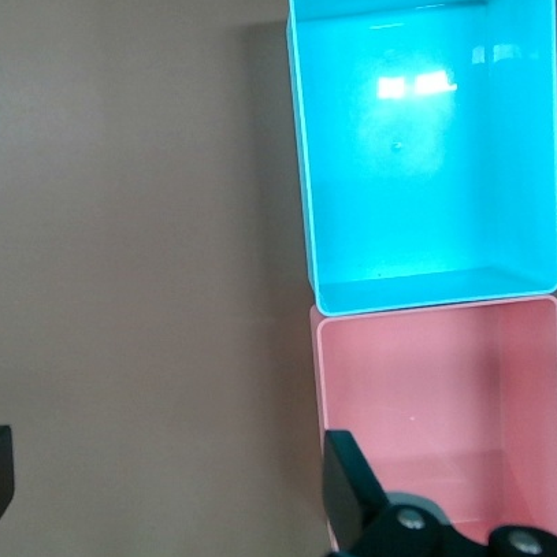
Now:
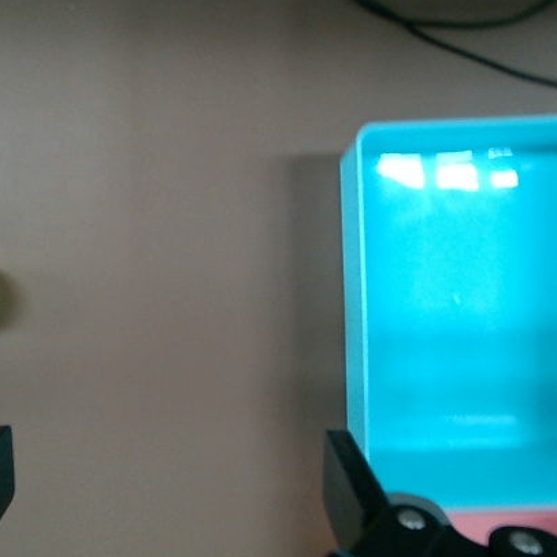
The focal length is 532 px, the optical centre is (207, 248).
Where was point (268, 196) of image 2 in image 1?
[222, 63]
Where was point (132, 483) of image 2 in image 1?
[120, 328]
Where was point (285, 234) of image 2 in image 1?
[239, 97]
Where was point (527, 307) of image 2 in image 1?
[459, 150]
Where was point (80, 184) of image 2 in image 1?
[52, 64]
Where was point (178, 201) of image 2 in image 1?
[141, 74]
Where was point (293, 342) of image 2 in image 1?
[252, 194]
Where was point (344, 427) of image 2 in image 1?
[301, 267]
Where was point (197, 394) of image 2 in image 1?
[171, 246]
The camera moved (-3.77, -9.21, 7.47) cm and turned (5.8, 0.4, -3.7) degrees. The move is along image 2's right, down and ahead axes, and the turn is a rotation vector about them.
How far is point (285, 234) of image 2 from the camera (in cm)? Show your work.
Match in image 1: (239, 97)
Lens distortion: small
Without the rotation = (239, 97) rotated by (-5.8, -0.4, 3.7) degrees = (242, 156)
Disparity in y = 156 − 234 = -78 px
Pixels from centre = 156 − 248 = -92 px
Depth = (focal length × move down − pixels from centre × move ahead) / disparity = (532 × (-9.21) − (-92) × 7.47) / (-78) = (-4899.72 − (-687.24)) / (-78) = -4212.48 / (-78) = 54.0 cm
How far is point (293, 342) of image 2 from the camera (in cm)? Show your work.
Match in image 1: (252, 194)
Lens distortion: small
Without the rotation = (252, 194) rotated by (-5.8, -0.4, 3.7) degrees = (250, 251)
Disparity in y = 251 − 342 = -91 px
Pixels from centre = 251 − 248 = 3 px
Depth = (focal length × move down − pixels from centre × move ahead) / disparity = (532 × (-9.21) − 3 × 7.47) / (-91) = (-4899.72 − 22.41) / (-91) = -4922.13 / (-91) = 54.1 cm
